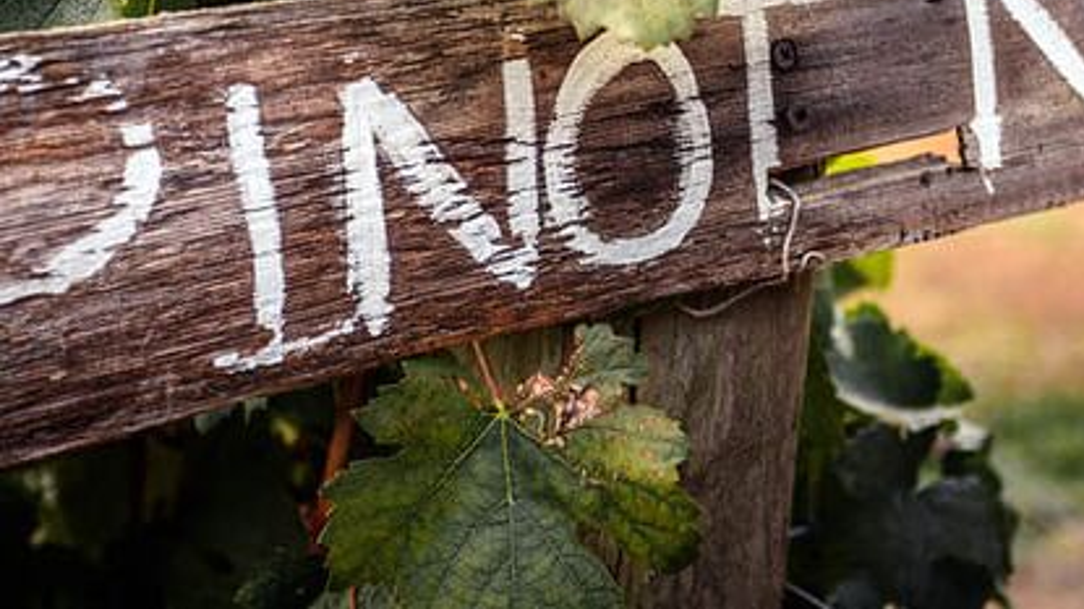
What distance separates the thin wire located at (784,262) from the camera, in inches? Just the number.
35
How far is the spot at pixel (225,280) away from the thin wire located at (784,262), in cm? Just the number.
21
